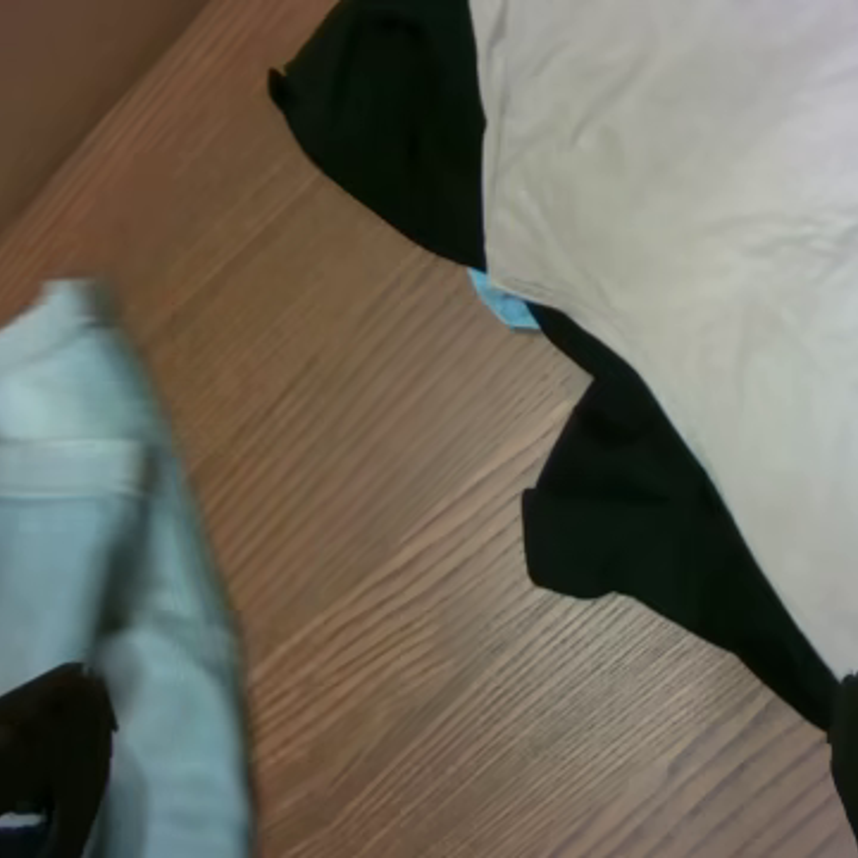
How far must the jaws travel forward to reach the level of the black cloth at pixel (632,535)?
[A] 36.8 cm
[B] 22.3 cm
B
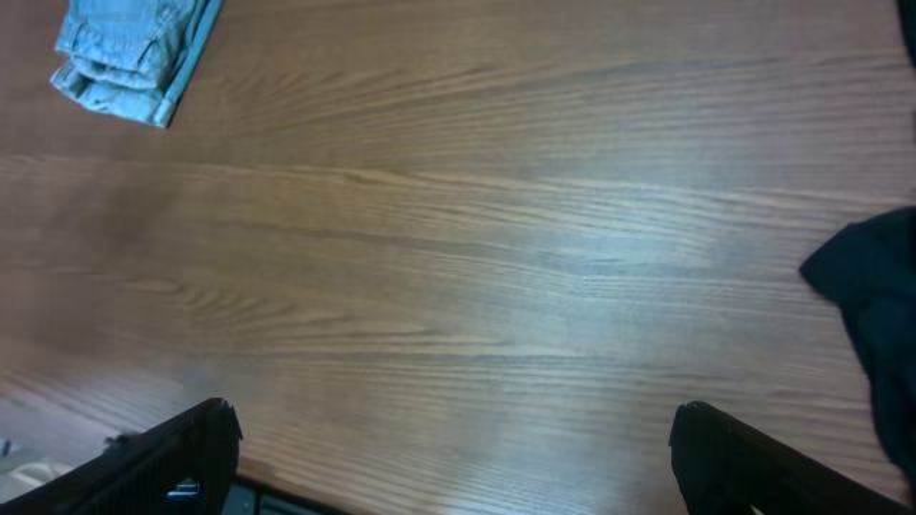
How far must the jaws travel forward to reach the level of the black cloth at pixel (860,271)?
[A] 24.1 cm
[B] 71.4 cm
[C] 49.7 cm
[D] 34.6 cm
A
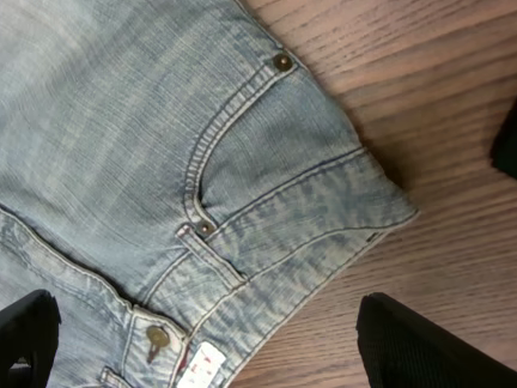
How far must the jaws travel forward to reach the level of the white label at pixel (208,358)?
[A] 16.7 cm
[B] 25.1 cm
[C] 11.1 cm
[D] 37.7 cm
C
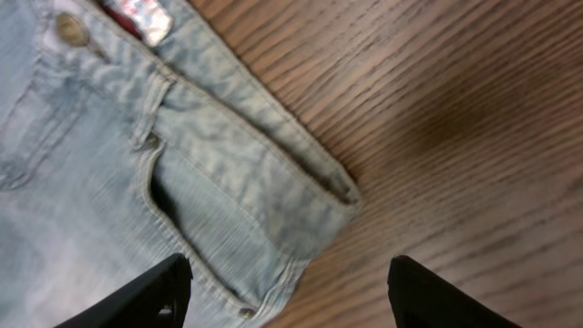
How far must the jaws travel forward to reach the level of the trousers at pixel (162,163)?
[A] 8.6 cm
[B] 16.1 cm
A
